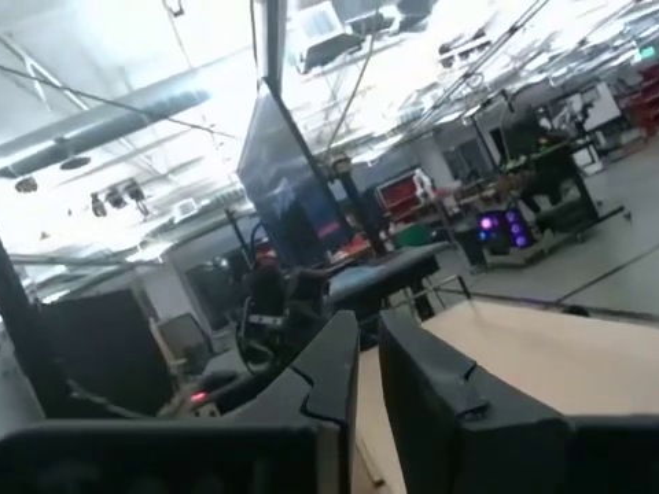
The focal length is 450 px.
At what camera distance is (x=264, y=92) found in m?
1.096

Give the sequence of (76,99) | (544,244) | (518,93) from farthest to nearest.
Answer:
(518,93) > (544,244) > (76,99)

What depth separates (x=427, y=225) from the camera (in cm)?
535.3

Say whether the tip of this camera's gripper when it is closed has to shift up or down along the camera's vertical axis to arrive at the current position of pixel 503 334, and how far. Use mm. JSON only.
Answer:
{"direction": "down", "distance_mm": 58}

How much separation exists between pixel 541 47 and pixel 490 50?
663mm

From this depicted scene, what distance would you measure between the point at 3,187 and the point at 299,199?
4.021m

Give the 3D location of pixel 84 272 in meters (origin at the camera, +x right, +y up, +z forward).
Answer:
(-2.669, -0.277, 4.780)

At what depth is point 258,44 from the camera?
297.8 centimetres

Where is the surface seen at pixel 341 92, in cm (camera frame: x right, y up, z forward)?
(12.9, 176.1, 508.8)

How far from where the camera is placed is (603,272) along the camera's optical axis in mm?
3404

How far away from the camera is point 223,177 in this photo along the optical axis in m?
5.011

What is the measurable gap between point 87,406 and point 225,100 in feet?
13.167

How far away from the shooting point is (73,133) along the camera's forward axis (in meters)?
3.881

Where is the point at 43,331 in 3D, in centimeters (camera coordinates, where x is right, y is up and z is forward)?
(-46.3, -13.7, 70.7)

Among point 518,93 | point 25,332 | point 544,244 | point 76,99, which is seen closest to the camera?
point 25,332

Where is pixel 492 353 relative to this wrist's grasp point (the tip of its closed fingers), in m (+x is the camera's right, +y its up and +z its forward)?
(0.123, -0.068, 0.254)

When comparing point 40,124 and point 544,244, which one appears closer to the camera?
point 40,124

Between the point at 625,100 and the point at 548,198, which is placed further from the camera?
the point at 625,100

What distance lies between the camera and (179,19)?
342.4 centimetres

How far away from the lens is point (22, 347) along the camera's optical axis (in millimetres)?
688

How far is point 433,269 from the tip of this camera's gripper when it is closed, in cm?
117.4

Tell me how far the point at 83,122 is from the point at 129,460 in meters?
4.572

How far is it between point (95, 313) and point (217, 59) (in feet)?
9.596

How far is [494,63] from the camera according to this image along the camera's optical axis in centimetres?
533.8

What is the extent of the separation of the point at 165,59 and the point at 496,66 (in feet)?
12.424

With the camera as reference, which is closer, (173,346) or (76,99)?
(76,99)

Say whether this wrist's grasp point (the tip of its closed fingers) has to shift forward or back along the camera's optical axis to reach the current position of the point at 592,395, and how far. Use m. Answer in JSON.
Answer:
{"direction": "forward", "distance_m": 0.138}
